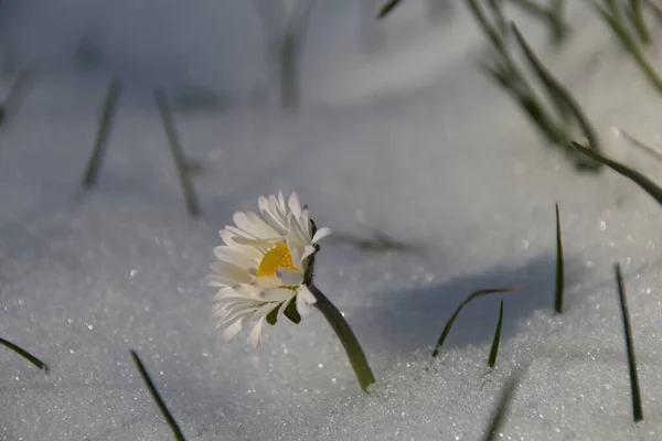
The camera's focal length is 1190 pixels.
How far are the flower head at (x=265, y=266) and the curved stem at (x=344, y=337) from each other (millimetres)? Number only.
15
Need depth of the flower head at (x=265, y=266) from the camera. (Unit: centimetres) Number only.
16.1
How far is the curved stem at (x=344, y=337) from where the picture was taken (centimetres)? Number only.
16.3
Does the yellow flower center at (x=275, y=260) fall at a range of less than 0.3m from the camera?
Yep.
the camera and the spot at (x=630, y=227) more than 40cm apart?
Nope.
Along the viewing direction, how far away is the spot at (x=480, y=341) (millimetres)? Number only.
172
